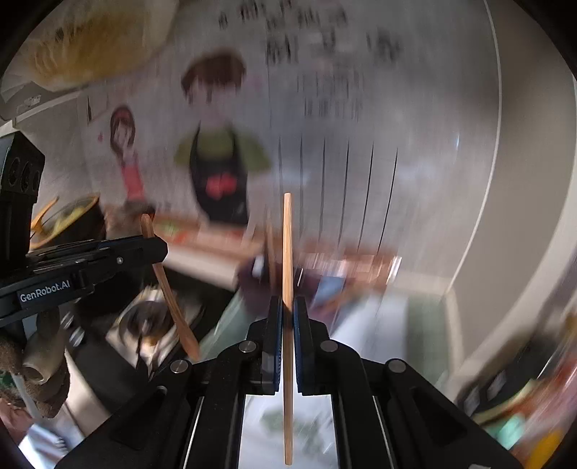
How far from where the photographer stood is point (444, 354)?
29.4 centimetres

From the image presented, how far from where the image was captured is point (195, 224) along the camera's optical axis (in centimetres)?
55.9

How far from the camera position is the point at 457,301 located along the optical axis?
0.338 meters

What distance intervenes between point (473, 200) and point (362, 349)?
33.6 cm

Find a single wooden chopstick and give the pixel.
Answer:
(287, 252)

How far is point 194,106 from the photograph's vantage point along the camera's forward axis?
371 mm

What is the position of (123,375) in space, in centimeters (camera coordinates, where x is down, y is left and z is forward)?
(25.4, 32.2, 28.8)

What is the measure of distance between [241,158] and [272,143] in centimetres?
7.4

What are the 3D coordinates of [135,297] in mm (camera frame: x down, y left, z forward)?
(134, 394, 466)

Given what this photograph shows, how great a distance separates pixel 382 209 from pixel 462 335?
27.8 cm

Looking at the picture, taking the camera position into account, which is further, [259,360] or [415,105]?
[415,105]

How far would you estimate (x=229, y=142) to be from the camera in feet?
1.297

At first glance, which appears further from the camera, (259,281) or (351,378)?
(259,281)

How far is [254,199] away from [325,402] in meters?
0.401

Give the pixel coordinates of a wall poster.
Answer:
(324, 126)

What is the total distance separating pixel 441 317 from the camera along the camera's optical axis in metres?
0.359

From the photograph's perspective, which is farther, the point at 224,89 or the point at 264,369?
the point at 224,89

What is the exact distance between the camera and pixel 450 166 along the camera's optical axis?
273mm

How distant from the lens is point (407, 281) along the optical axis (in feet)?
1.369
